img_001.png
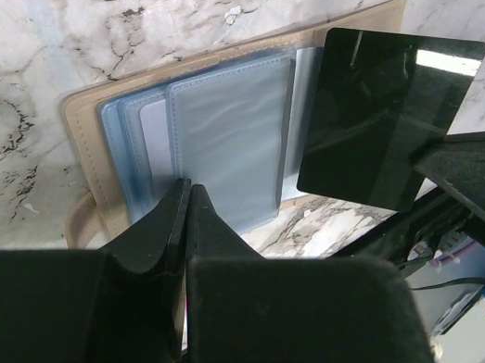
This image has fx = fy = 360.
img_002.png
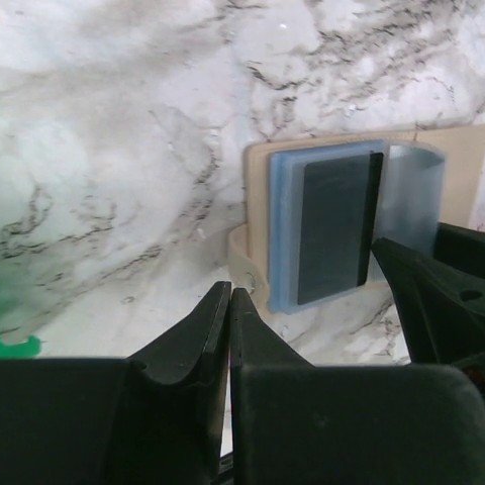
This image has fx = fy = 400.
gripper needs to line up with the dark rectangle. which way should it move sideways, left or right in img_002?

Right

